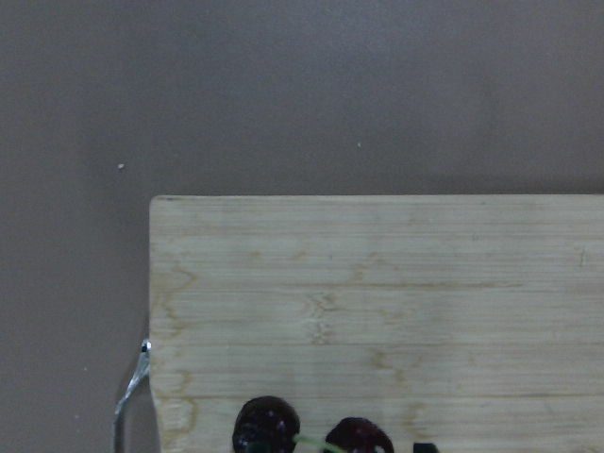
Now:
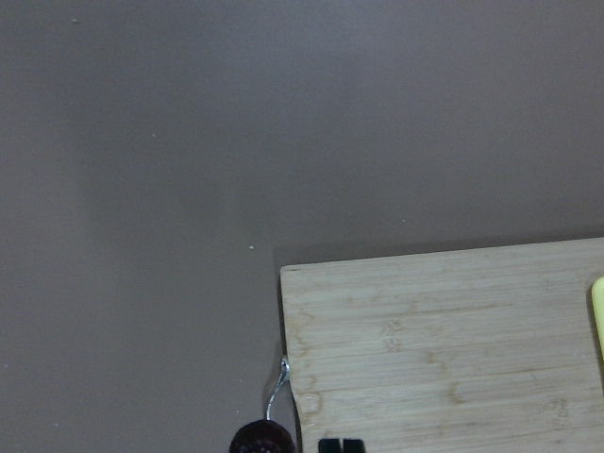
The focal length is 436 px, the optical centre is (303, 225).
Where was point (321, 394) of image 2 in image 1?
[196, 401]
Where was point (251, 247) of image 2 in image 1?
[117, 164]
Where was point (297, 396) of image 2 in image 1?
[159, 402]
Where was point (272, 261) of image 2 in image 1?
[148, 191]
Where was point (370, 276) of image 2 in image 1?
[291, 219]
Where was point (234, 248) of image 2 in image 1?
[91, 164]
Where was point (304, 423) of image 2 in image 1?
[166, 446]
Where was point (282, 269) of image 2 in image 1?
[154, 198]
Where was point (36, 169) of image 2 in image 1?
out of view
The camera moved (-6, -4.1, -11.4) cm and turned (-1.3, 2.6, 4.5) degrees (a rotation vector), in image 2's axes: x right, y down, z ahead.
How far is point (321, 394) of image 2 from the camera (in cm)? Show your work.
Same point in image 1: (196, 401)
Lens distortion: small
Without the rotation = (196, 401) rotated by (1.3, -2.6, -4.5) degrees = (190, 400)
Disparity in x = 190 - 321 = -131 px
Pixels from centre = 190 - 303 = -113 px
Depth = (focal length * move right - pixels from centre * move ahead) / disparity = (436 * (-6) - (-113) * (-11.4)) / (-131) = (-2616 - 1288.2) / (-131) = -3904.2 / (-131) = 29.8 cm
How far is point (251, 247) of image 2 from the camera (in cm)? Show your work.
Same point in image 1: (117, 164)
Lens distortion: small
Without the rotation = (117, 164) rotated by (1.3, -2.6, -4.5) degrees = (88, 168)
Disparity in x = 88 - 251 = -163 px
Pixels from centre = 88 - 303 = -215 px
Depth = (focal length * move right - pixels from centre * move ahead) / disparity = (436 * (-6) - (-215) * (-11.4)) / (-163) = (-2616 - 2451) / (-163) = -5067 / (-163) = 31.1 cm
